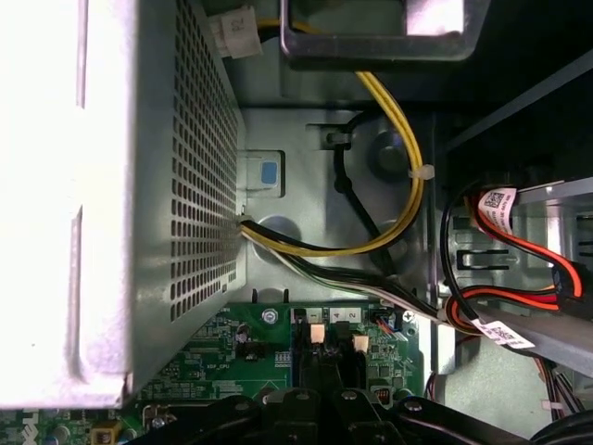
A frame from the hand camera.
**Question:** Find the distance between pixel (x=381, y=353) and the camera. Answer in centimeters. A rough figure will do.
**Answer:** Around 19 cm.

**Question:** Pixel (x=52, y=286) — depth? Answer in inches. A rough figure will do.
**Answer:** Maybe 2 in.

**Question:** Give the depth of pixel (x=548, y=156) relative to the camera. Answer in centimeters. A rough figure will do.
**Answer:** The depth is 12 cm.

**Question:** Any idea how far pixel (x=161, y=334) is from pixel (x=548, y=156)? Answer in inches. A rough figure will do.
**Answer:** I get 5 in.

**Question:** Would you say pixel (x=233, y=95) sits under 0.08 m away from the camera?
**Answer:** No.

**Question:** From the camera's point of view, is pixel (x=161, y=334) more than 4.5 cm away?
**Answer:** Yes.

